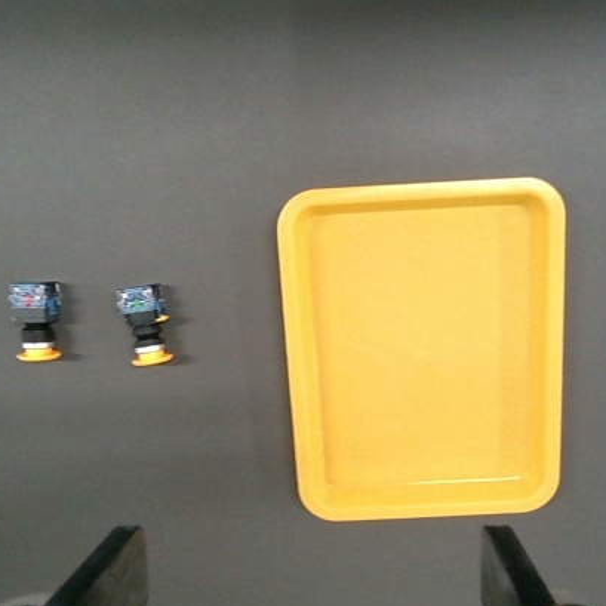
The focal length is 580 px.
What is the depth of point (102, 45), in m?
0.530
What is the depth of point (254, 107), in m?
0.539
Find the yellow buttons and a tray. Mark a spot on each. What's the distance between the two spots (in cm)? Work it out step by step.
Yellow buttons: at (39, 319), depth ≈ 56.5 cm
Tray: at (425, 350), depth ≈ 58.3 cm
Gap across the image ≈ 38.6 cm
Depth gap = 58.3 − 56.5 = 1.8 cm
Distance = √(gap across the image² + depth gap²) = √(38.6² + 1.8²) = 38.6 cm
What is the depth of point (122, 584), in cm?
13.6
